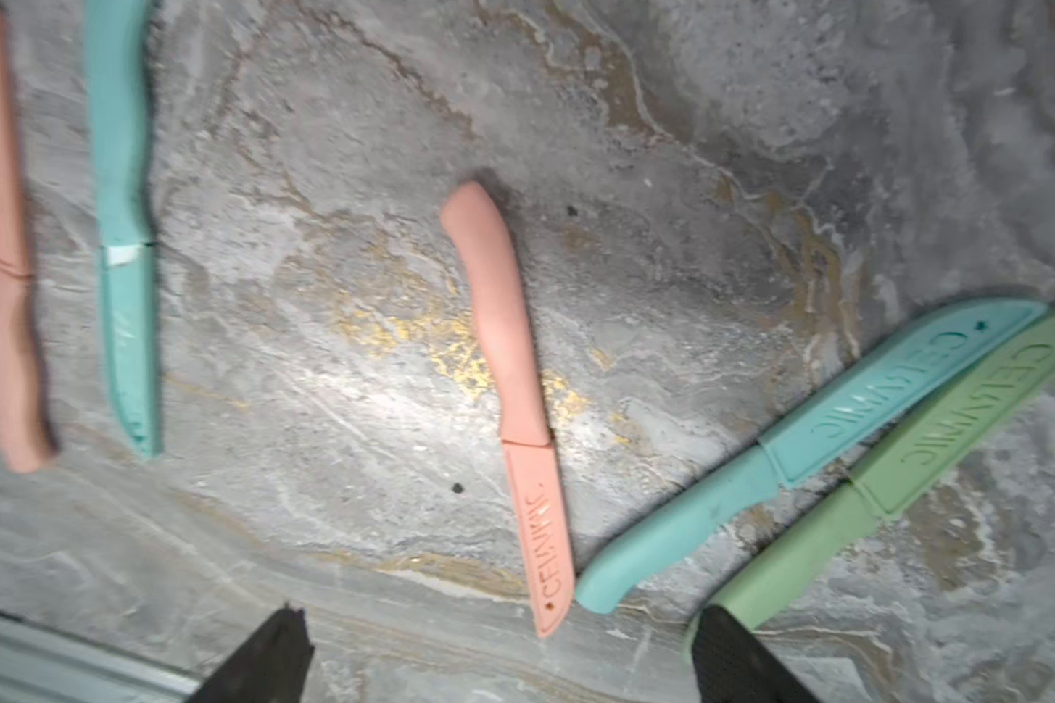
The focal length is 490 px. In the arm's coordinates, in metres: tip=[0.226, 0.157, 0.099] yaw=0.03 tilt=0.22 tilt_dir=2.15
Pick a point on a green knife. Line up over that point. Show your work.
Green knife: pixel (932, 440)
Spot straight below the gripper: (534, 441)
Error right in the picture ≈ 0.133 m
Error up in the picture ≈ 0.008 m
Picture right, in the arm's axes = (cos(yaw), sin(yaw)) = (cos(0.03), sin(0.03)) = (1.000, 0.030)
Picture up, in the arm's axes = (-sin(yaw), cos(yaw)) = (-0.030, 1.000)
Move = error right * picture right + error up * picture up = 0.133 * (1.000, 0.030) + 0.008 * (-0.030, 1.000) = (0.133, 0.012) m
Goal = tip + move = (0.226, 0.157) + (0.133, 0.012) = (0.359, 0.169) m
Distance to move = sqrt(0.133^2 + 0.012^2) = 0.134 m
Already lined up (within 0.02 m)? 0.134 >= 0.02, so no
